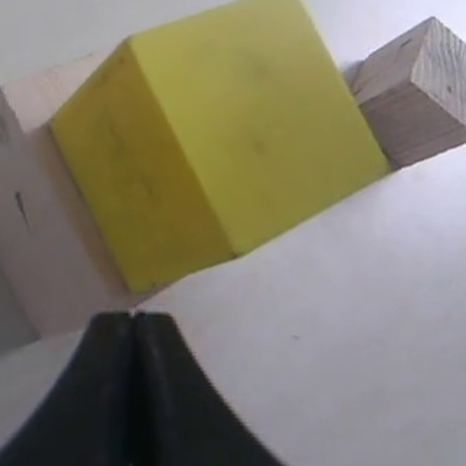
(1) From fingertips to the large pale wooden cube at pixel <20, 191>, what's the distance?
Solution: 12.7 cm
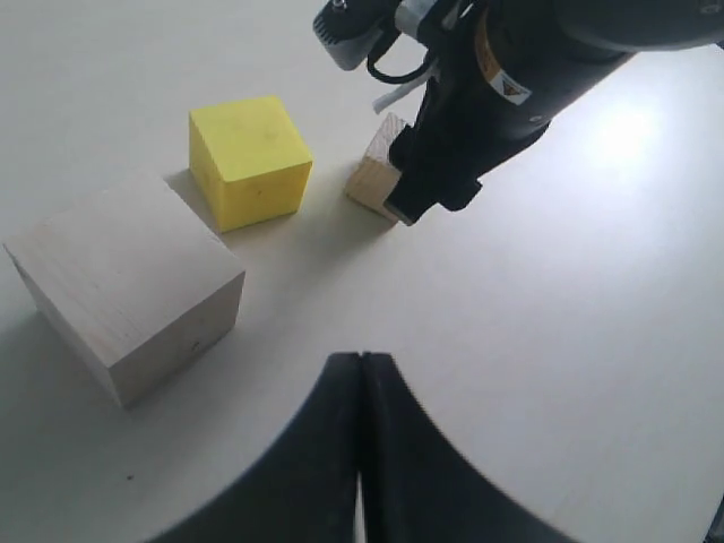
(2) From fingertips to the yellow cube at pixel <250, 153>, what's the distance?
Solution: 25.5 cm
